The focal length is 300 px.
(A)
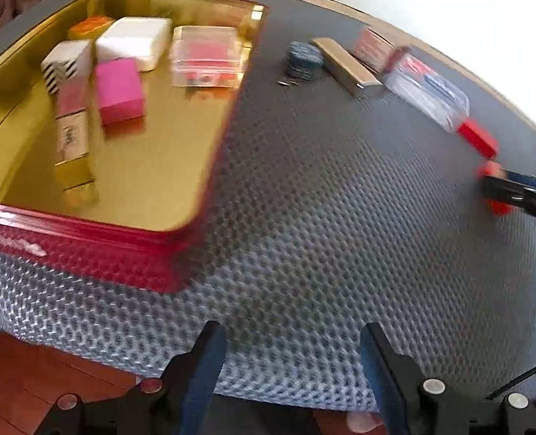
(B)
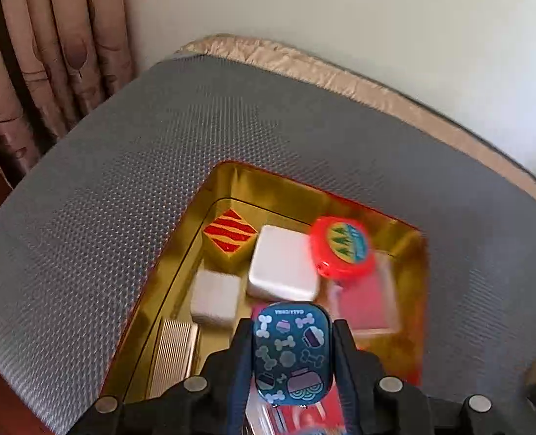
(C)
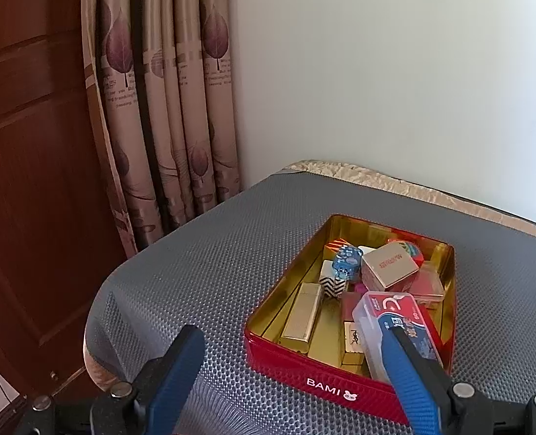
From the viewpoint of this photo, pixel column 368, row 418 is 210 millimetres away.
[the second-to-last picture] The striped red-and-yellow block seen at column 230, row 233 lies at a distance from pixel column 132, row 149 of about 174 millimetres.
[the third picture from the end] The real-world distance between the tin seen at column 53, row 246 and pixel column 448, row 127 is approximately 357 millimetres.
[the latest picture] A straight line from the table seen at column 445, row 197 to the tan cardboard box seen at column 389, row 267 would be 410 millimetres long.
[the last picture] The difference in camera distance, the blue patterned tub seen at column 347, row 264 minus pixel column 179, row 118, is -465 millimetres.
